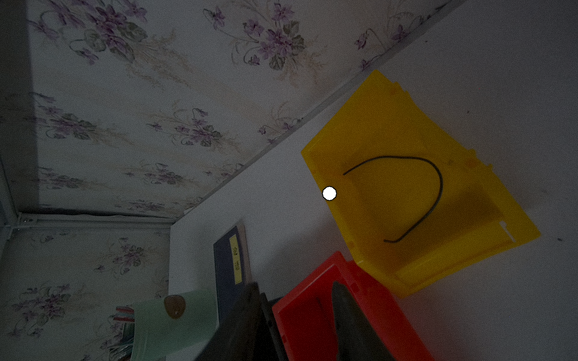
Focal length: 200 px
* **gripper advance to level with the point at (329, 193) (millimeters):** 130
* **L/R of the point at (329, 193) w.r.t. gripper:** right
